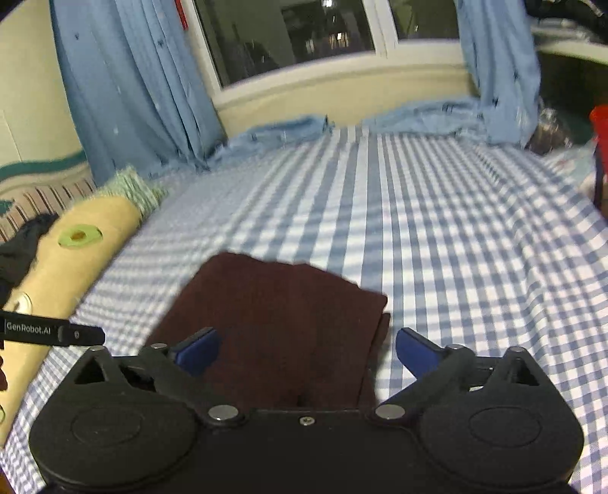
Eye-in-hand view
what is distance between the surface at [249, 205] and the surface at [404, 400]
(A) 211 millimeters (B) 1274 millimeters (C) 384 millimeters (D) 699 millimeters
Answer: D
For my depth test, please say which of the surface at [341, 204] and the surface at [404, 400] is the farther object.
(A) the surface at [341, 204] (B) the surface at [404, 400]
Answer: A
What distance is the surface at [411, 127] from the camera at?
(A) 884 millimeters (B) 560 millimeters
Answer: A
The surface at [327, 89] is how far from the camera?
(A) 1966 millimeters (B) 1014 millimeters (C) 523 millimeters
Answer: B
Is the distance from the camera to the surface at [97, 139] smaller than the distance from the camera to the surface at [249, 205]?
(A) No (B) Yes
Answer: A
